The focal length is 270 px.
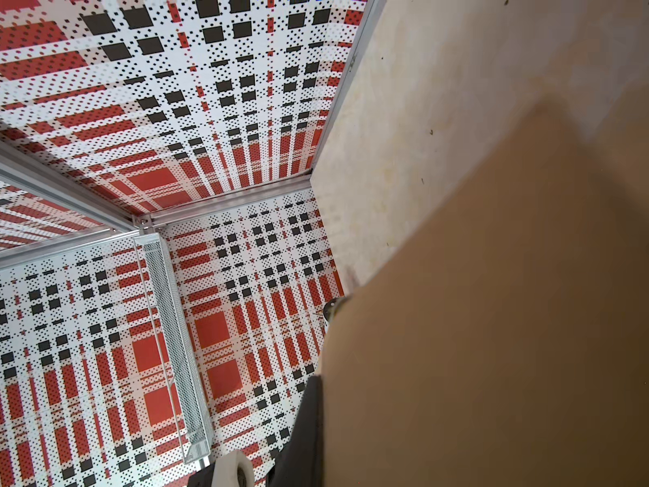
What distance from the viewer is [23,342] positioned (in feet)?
1.951

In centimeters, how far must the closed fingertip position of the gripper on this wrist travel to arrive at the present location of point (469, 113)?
21.9

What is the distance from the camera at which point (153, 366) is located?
2.098ft

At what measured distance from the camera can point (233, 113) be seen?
0.442 m

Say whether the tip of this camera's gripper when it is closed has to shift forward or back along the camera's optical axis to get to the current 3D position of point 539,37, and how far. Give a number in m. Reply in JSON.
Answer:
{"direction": "forward", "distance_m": 0.061}

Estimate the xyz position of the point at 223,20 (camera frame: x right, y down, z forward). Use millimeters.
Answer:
(-112, -231, 295)

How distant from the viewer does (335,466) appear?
62 millimetres

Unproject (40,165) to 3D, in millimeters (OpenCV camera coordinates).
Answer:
(-392, -100, 366)

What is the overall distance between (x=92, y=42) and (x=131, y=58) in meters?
0.035

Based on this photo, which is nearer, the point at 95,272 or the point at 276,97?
the point at 276,97

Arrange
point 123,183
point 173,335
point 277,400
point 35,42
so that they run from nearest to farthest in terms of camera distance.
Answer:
1. point 35,42
2. point 123,183
3. point 173,335
4. point 277,400

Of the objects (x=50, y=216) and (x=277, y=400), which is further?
(x=277, y=400)

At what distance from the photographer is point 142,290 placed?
0.658 metres

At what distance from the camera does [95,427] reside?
60.0 centimetres

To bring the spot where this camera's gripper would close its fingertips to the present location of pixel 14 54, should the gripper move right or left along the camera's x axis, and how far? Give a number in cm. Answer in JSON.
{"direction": "left", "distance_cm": 28.7}

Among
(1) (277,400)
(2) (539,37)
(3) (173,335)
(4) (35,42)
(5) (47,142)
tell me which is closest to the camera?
(2) (539,37)

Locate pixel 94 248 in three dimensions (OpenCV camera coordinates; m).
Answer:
(-0.557, 0.012, 0.650)

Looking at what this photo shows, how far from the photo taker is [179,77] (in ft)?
1.115

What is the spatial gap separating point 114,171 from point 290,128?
322 millimetres

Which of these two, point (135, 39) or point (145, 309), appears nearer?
point (135, 39)

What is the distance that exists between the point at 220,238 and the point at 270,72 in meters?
0.439

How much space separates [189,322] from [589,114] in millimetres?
749

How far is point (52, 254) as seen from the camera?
622 millimetres

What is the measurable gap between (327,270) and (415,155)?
1.671ft

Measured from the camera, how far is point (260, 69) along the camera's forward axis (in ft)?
1.243

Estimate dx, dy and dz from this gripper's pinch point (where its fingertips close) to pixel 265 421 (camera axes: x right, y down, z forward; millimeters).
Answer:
(-142, 359, 579)

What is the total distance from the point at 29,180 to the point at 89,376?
46.7 cm
